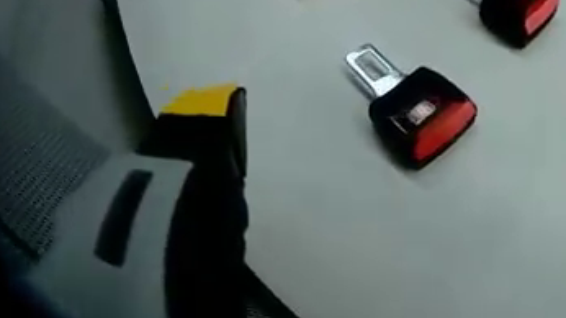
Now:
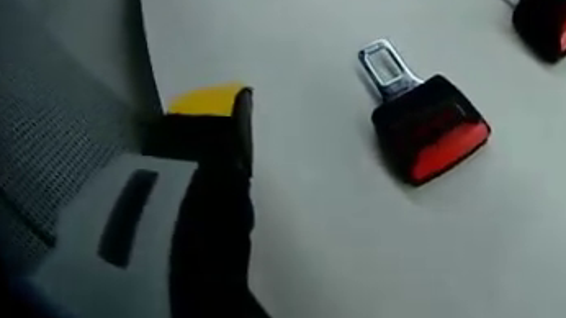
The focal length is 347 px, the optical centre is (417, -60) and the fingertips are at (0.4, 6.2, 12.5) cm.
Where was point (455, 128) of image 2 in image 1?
[446, 111]
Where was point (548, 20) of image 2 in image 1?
[511, 11]
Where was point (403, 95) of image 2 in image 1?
[393, 89]
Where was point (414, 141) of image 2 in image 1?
[410, 128]
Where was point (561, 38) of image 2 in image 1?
[525, 24]
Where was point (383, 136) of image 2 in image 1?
[380, 127]
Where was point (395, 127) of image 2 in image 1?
[391, 117]
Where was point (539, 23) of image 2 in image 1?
[503, 15]
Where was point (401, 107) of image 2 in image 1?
[394, 99]
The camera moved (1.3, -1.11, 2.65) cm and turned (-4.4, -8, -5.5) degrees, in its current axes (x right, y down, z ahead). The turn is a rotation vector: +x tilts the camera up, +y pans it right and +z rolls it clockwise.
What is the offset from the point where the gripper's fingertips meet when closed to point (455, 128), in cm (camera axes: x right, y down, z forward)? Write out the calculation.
Same point in image 1: (446, 111)
Lens distortion: too large to triangulate
Depth by eye: about 15.0 cm
Right of the camera: about 1.9 cm
Down from the camera: about 9.1 cm
From the fingertips = (right, down, depth) - fingertips = (1.9, 9.1, 15.0) - (0.4, 6.2, 12.5) = (1.5, 2.9, 2.5) cm
Would closing now pinch that exact spot? no
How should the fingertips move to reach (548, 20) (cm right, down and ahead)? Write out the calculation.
Same point in image 1: (511, 11)
Lens distortion: too large to triangulate
Depth by eye: about 20.2 cm
Right of the camera: about 8.2 cm
Down from the camera: about 5.0 cm
From the fingertips = (right, down, depth) - fingertips = (8.2, 5.0, 20.2) - (0.4, 6.2, 12.5) = (7.8, -1.2, 7.7) cm
Would closing now pinch that exact spot? no
